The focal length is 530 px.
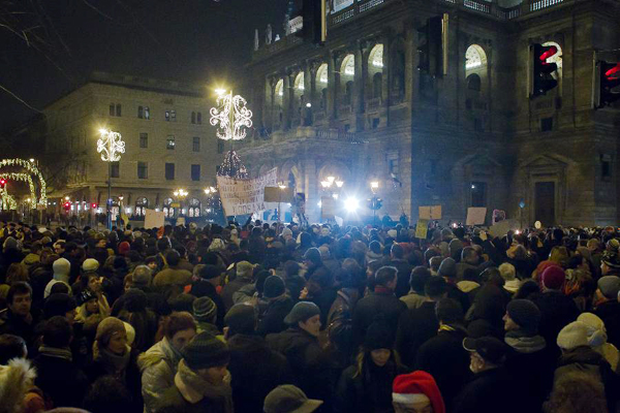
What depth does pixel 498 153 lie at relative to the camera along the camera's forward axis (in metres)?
43.6

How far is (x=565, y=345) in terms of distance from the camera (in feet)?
13.8

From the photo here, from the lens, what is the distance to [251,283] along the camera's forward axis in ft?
24.7

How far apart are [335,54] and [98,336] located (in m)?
45.3

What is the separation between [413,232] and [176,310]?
40.9 feet

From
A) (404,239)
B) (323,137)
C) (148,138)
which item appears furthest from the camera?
(148,138)

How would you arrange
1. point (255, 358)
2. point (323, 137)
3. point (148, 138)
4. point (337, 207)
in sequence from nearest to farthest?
point (255, 358), point (337, 207), point (323, 137), point (148, 138)

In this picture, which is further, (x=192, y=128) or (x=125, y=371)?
(x=192, y=128)

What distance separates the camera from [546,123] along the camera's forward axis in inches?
1646

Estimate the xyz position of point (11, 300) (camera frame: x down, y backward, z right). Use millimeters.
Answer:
(978, -5527, -3084)

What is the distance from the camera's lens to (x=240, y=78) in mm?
62406

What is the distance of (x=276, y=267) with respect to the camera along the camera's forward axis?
29.5 ft

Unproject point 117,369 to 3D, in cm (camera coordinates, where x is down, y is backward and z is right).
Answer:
(136, -448, -162)

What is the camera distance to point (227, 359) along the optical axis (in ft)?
11.3

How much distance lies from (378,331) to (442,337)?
906 millimetres

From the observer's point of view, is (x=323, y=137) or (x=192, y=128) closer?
(x=323, y=137)

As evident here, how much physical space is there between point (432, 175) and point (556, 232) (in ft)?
89.2

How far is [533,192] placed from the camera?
4188 cm

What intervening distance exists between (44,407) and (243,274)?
13.6 feet

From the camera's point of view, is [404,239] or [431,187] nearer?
[404,239]

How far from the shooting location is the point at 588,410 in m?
3.06

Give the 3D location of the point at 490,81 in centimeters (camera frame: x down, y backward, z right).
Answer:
(-1022, -4347, 1467)

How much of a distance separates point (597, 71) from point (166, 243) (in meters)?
8.32
